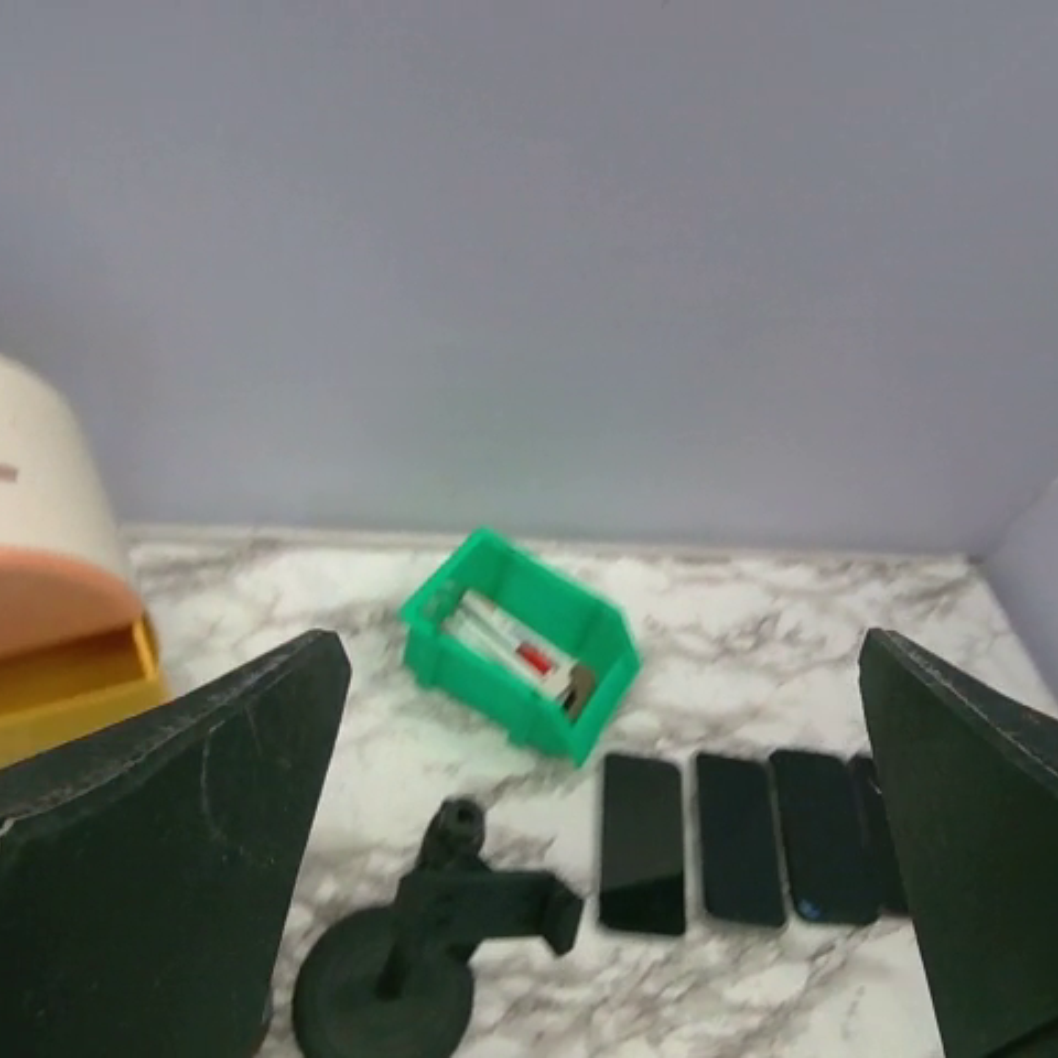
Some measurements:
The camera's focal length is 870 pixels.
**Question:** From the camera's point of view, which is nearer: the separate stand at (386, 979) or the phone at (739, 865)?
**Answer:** The separate stand.

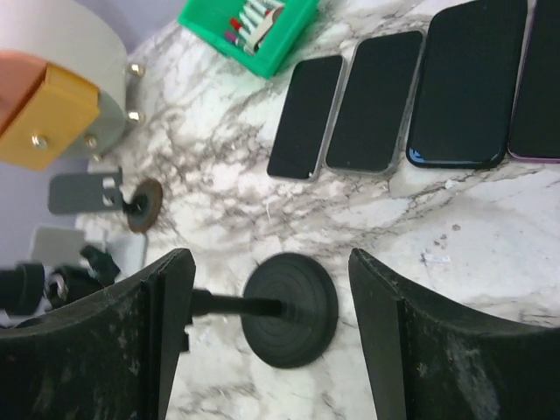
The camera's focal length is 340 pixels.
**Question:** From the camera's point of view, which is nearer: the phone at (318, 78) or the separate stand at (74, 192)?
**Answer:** The phone.

